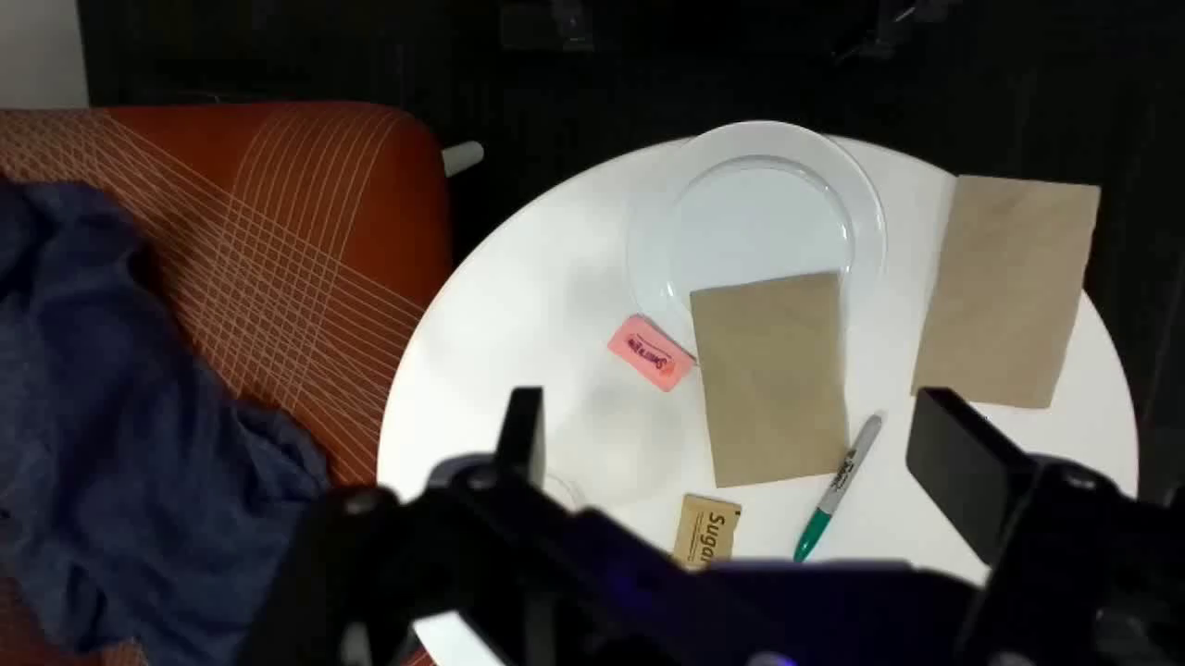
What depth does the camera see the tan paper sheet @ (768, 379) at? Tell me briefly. 20 inches.
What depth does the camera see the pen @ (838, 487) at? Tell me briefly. 21 inches.
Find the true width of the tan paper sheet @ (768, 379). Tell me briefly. It's about 4 inches across.
